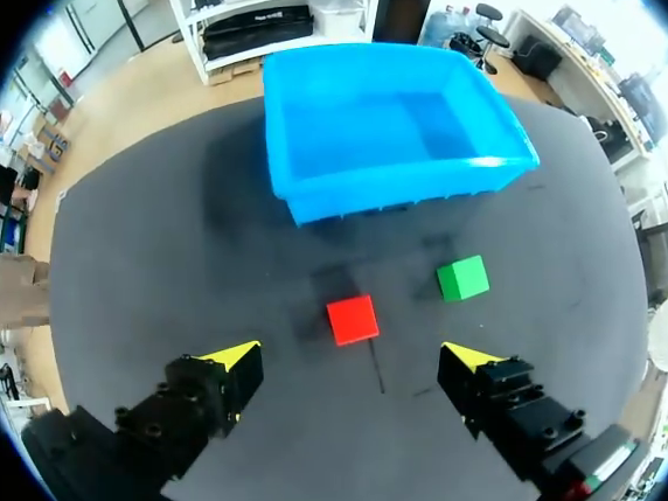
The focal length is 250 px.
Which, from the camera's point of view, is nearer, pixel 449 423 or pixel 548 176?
pixel 449 423

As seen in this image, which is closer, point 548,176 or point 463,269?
point 463,269

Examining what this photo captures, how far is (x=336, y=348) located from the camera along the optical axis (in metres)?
0.18

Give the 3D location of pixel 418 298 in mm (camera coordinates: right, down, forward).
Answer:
(69, 39, 192)

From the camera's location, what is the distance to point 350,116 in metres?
0.23

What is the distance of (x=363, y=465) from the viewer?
151 mm

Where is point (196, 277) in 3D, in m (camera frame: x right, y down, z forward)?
(-0.121, 0.023, 0.191)

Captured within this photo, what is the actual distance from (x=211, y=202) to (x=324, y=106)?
152 millimetres

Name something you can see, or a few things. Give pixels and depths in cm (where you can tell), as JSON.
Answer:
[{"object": "green cube", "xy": [464, 277], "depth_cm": 16.8}, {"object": "box", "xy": [317, 199]}, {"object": "red cube", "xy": [350, 319], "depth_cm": 16.1}]

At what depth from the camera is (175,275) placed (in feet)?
0.62

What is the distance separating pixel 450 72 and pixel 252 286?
319 mm

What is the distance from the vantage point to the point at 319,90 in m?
0.23

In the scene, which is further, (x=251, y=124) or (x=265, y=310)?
(x=251, y=124)

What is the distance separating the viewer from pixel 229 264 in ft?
0.65

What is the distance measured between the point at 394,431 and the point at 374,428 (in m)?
0.02

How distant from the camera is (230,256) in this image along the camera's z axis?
0.20 m

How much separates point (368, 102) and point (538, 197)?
0.788ft

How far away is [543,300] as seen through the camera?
19.1 centimetres
